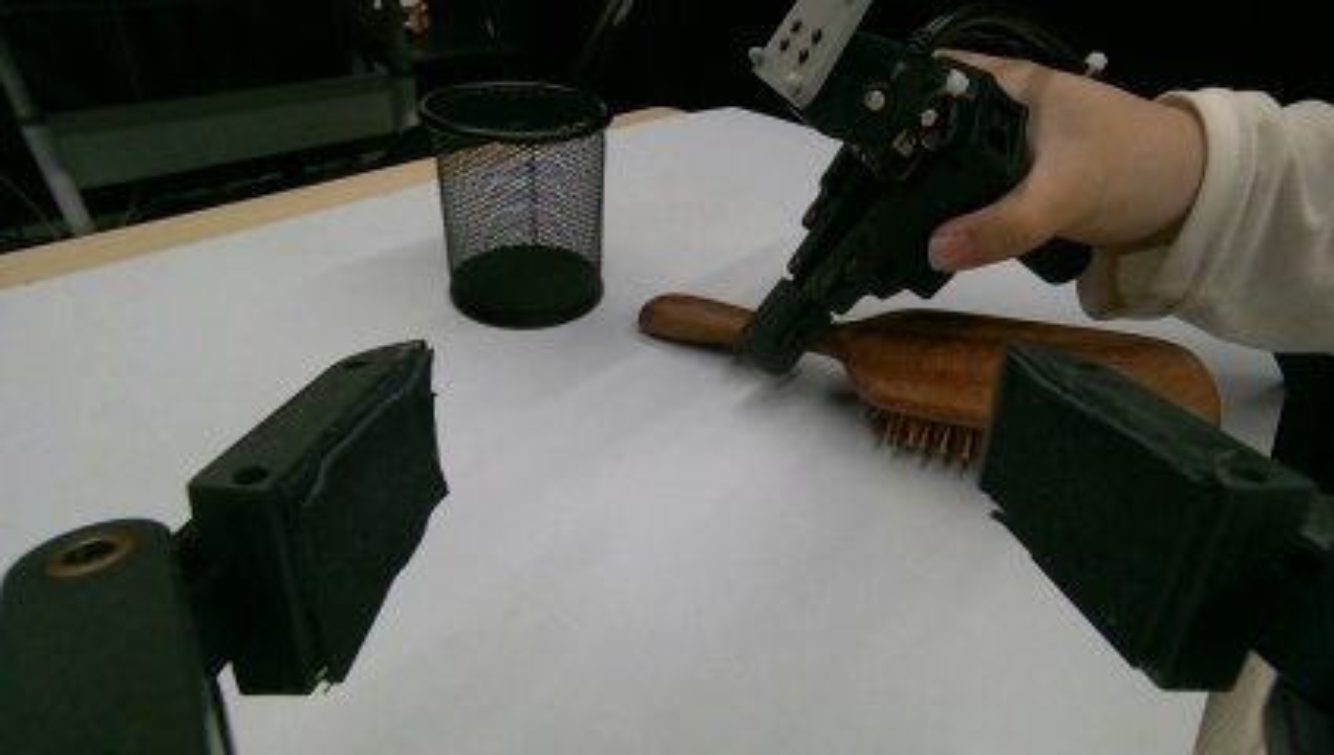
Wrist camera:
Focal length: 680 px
(1) One person says the wooden hairbrush is left of the cup in the camera view; another says right. Which word did the correct person use: right or left?
Solution: Right
(2) Which would be the incorrect pick if the instruction was 'take the one on the left in this view', the cup or the wooden hairbrush?
Solution: The wooden hairbrush
